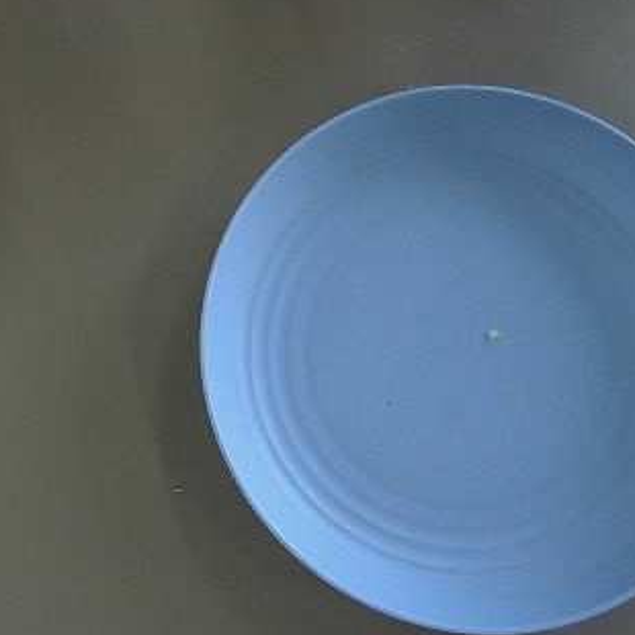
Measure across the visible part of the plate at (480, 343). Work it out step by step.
Actual span ≈ 22.6 cm
Edge pixels: (478, 87), (478, 633)
Span in pixels = 633 - 87 = 546 px
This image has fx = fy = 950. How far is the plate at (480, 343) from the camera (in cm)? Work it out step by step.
Depth = focal length × actual span / span in pixels = 950 × 22.6 / 546 = 39.3 cm
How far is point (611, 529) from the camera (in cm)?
38.6
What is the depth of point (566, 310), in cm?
41.5
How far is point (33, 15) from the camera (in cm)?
45.1
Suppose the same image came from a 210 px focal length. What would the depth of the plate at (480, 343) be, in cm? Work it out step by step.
Depth = focal length × actual span / span in pixels = 210 × 22.6 / 546 = 8.7 cm
